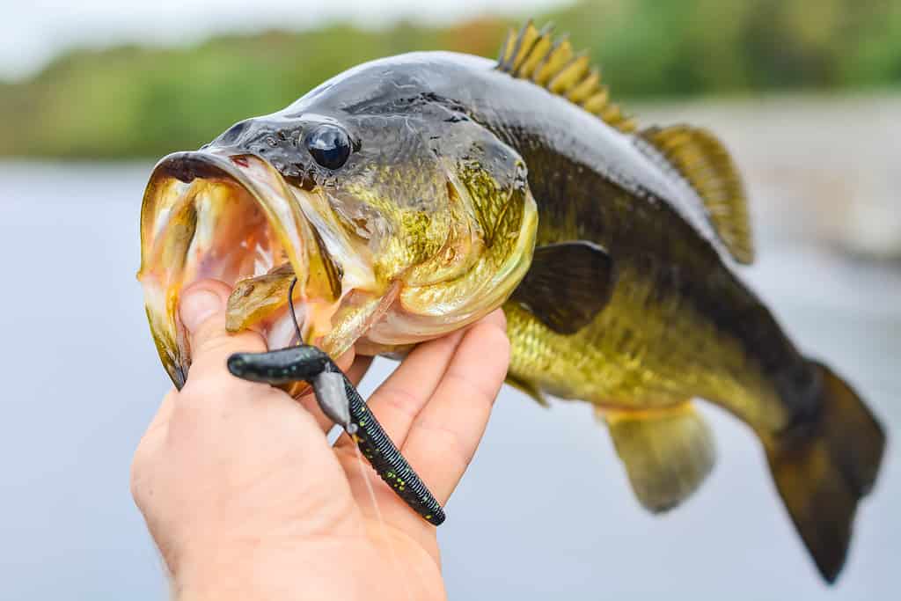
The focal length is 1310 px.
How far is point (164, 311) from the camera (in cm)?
48.9
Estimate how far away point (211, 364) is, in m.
0.471
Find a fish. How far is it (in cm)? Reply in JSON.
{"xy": [527, 243], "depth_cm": 57.8}
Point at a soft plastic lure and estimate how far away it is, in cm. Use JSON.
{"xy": [341, 413], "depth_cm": 45.7}
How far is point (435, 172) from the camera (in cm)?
54.4
